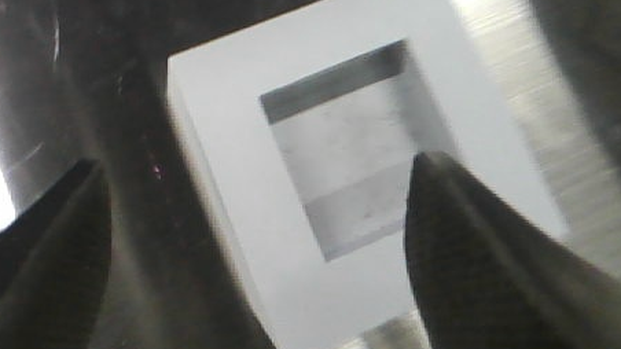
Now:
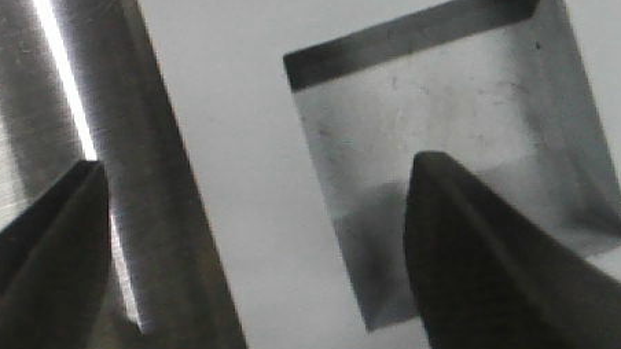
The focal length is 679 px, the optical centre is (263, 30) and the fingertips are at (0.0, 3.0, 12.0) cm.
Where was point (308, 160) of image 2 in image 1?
[283, 165]
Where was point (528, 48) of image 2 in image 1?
[402, 91]
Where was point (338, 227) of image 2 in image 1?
[305, 209]
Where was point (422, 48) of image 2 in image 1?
[340, 95]
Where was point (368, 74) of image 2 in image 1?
[310, 112]
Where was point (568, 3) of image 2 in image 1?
[418, 57]
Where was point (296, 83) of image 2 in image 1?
[268, 119]
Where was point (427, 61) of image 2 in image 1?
[345, 102]
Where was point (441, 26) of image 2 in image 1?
[350, 80]
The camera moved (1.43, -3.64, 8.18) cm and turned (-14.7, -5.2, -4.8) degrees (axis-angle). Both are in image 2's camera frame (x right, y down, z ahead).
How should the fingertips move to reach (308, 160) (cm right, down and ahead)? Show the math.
Match in image 1: (283, 165)
Lens distortion: small
With the camera's turn undone = (283, 165) rotated by (14.7, 5.2, 4.8) degrees = (340, -7)
Shift in y = -7 − 160 = -167 px
Pixels from centre = -7 − 30 = -37 px
Depth = (focal length × move down − pixels from centre × move ahead) / shift = (679 × (-3.64) − (-37) × 8.18) / (-167) = (-2471.56 − (-302.66)) / (-167) = -2168.9 / (-167) = 13.0 cm
Right of the camera = (x − centre x) × depth / focal length = (308 − 263) × 13.0 / 679 = 0.9 cm
Down from the camera = (y − centre y) × depth / focal length = (160 − 30) × 13.0 / 679 = 2.5 cm
From the fingertips = (right, down, depth) − fingertips = (0.9, 2.5, 13.0) − (0.0, 3.0, 12.0) = (0.9, -0.5, 1.0) cm
Would the fingertips close on that exact spot? maybe
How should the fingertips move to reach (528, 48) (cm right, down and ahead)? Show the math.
Match in image 1: (402, 91)
Lens distortion: small
With the camera's turn undone = (402, 91) rotated by (14.7, 5.2, 4.8) degrees = (471, -70)
Shift in y = -70 − 48 = -118 px
Pixels from centre = -70 − 30 = -100 px
Depth = (focal length × move down − pixels from centre × move ahead) / shift = (679 × (-3.64) − (-100) × 8.18) / (-118) = (-2471.56 − (-818)) / (-118) = -1653.56 / (-118) = 14.0 cm
Right of the camera = (x − centre x) × depth / focal length = (528 − 263) × 14.0 / 679 = 5.5 cm
Down from the camera = (y − centre y) × depth / focal length = (48 − 30) × 14.0 / 679 = 0.4 cm
From the fingertips = (right, down, depth) − fingertips = (5.5, 0.4, 14.0) − (0.0, 3.0, 12.0) = (5.5, -2.6, 2.0) cm
Would the fingertips close on that exact spot? no
